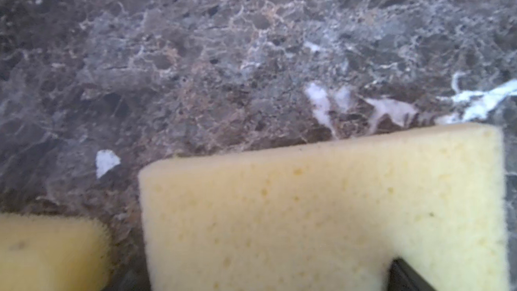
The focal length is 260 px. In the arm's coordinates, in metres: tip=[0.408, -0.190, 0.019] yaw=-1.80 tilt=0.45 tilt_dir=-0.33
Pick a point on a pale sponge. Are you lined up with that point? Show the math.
Pale sponge: at (322, 220)
Where the gripper would land: (267, 270)
Error right in the picture ≈ 0.017 m
Error up in the picture ≈ 0.021 m
Picture right, in the arm's axes = (cos(yaw), sin(yaw)) = (cos(-1.80), sin(-1.80)) = (-0.227, -0.974)
Picture up, in the arm's axes = (-sin(yaw), cos(yaw)) = (0.974, -0.227)
Move = error right × picture right + error up × picture up = 0.017 × (-0.227, -0.974) + 0.021 × (0.974, -0.227) = (0.017, -0.021) m
Target = tip + move = (0.408, -0.190) + (0.017, -0.021) = (0.425, -0.211) m
Length of the move = √(0.017² + (-0.021)²) = 0.027 m
Lined up (within 0.02 m)? 0.027 ≥ 0.02, so no
